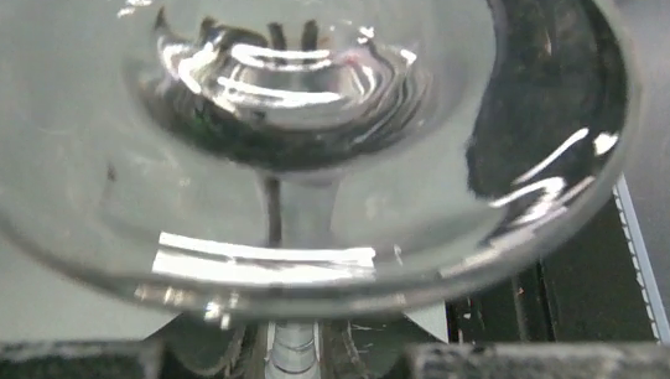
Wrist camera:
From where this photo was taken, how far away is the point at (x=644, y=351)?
~35mm
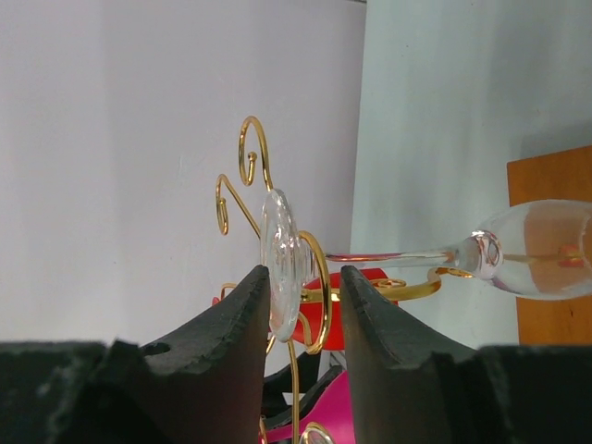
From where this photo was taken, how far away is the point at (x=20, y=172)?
~624mm
